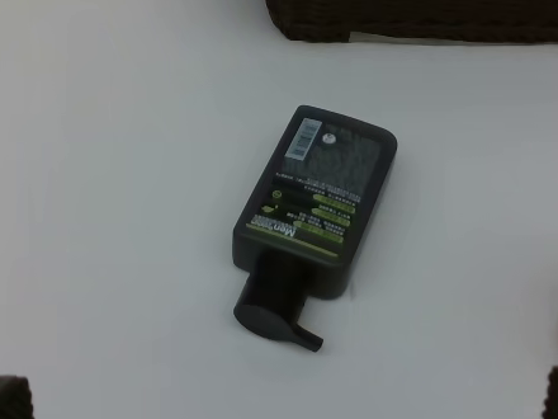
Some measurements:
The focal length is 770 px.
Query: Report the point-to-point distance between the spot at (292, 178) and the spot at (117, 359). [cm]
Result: 13.2
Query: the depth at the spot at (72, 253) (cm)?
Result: 42.6
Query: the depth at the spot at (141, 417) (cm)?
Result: 37.4
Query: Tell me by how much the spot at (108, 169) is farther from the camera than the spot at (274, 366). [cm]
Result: 6.9
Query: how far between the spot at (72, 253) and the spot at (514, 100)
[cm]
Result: 29.7
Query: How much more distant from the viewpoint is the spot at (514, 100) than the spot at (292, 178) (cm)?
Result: 9.2
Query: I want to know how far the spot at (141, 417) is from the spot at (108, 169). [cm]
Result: 15.6
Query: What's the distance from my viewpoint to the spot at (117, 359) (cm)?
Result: 39.1
